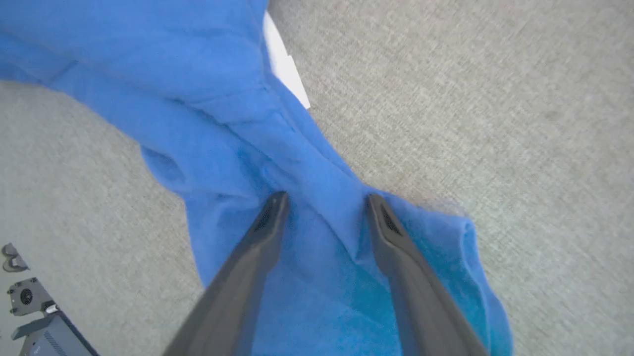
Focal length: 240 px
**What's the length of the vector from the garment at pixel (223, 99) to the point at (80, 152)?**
9 cm

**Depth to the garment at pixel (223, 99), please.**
9 cm

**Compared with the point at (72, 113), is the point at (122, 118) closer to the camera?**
yes

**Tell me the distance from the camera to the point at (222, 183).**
10 cm

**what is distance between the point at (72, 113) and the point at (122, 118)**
5 cm

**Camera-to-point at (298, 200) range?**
10 cm

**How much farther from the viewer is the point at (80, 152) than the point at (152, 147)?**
2 cm

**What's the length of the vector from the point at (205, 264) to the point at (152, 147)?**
5 cm

